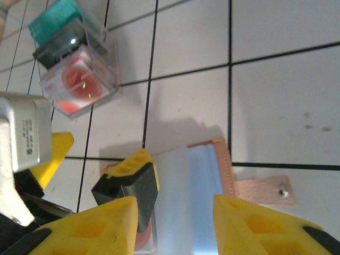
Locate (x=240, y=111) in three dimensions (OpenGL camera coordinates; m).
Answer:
(0.067, 0.017, -0.198)

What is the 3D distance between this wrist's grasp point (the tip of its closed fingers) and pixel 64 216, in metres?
0.08

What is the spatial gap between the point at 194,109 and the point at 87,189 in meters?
0.18

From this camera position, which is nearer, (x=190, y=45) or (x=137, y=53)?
(x=190, y=45)

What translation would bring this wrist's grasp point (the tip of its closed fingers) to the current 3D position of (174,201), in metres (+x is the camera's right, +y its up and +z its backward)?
(0.003, -0.035, -0.109)

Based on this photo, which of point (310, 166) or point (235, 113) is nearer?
point (310, 166)

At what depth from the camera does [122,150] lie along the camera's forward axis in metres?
0.26

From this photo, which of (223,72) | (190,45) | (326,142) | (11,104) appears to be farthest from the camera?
(190,45)

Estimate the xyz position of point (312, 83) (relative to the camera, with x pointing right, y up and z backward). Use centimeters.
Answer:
(11.8, 3.8, -17.2)

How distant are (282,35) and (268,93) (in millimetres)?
57

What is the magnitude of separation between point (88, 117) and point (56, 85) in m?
0.06

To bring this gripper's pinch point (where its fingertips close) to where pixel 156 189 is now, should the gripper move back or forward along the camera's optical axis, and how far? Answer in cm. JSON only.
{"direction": "forward", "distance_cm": 9.0}

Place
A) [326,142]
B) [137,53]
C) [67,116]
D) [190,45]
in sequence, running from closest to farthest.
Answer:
[326,142], [190,45], [137,53], [67,116]

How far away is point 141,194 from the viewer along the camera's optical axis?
0.505 feet

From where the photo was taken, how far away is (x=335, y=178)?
0.15 m

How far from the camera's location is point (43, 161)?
0.401ft

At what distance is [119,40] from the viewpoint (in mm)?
308

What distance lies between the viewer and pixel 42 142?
12.1 cm

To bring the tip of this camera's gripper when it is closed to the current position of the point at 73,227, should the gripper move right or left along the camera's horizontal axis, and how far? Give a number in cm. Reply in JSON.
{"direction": "left", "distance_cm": 3.3}

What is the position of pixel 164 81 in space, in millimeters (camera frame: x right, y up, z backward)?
(-6, 58, -250)

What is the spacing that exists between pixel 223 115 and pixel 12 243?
0.610 ft

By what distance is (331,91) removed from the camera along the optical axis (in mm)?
165

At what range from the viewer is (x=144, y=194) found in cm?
15.9

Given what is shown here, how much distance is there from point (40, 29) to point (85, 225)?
12.27 inches

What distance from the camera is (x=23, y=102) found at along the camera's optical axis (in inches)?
4.35

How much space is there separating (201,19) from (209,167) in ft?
0.56

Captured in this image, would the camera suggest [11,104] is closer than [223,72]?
Yes
